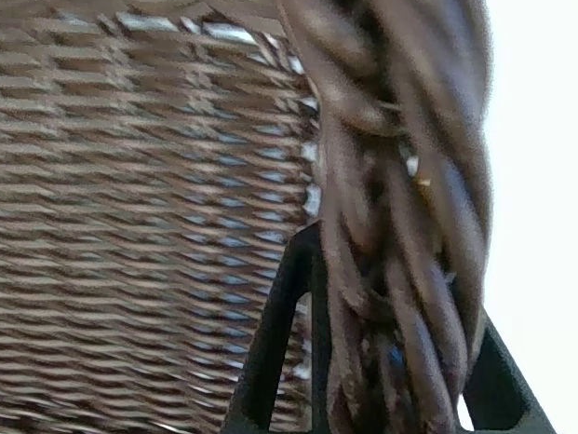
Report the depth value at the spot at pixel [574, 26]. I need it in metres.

0.301 metres.

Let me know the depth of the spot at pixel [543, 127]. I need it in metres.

0.318 metres.

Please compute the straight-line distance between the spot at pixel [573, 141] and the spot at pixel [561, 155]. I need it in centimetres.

1.0 centimetres.

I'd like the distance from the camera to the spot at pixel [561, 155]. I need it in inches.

12.6 inches.

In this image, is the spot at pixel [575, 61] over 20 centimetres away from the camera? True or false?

True.

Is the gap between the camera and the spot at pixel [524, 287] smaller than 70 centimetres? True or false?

True.

